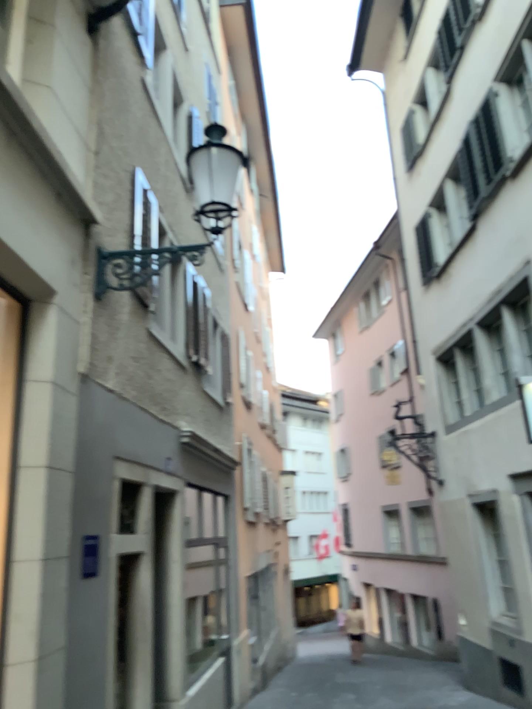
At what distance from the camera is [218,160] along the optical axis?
180 inches

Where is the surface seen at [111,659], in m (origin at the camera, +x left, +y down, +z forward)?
(1.15, 2.25, 4.30)

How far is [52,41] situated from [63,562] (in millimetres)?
3688

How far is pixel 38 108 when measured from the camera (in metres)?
3.94

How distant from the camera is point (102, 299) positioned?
4.57 m

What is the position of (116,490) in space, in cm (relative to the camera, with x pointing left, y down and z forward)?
(119, 109, 465)

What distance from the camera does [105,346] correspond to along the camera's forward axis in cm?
457

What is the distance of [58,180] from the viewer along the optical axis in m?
3.95

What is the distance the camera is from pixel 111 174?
16.0ft

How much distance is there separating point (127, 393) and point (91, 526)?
1.12m

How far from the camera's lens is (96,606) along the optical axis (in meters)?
4.12

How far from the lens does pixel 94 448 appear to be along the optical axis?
4.28m

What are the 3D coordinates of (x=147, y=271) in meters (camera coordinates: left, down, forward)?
(0.98, -0.66, 4.78)

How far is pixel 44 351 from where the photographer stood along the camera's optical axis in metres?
3.72
